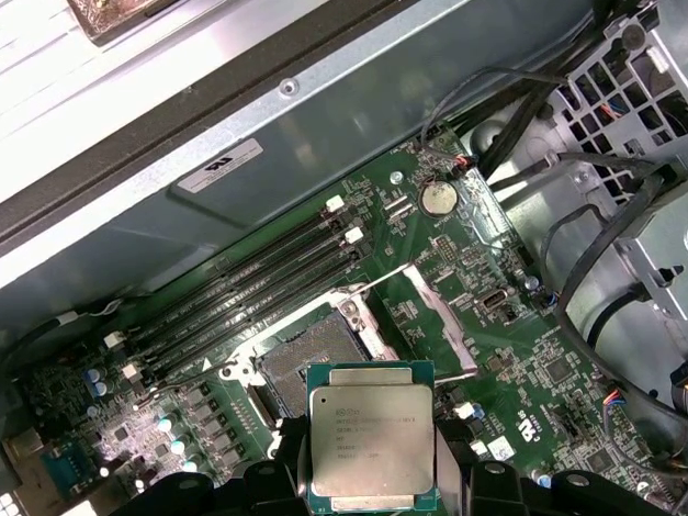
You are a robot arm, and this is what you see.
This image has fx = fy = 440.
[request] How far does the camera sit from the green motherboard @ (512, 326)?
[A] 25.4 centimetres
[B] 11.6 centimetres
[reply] A
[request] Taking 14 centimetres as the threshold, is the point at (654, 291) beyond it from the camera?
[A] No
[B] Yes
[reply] B
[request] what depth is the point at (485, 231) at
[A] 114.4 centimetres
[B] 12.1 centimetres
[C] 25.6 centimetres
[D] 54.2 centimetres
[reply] C
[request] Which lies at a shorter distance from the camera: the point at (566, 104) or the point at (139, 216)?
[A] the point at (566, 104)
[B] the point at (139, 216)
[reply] B
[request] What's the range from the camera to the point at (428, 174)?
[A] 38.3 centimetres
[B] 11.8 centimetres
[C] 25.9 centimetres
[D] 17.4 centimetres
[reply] C
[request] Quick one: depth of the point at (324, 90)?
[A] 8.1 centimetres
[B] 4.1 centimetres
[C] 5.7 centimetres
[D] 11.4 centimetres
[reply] D
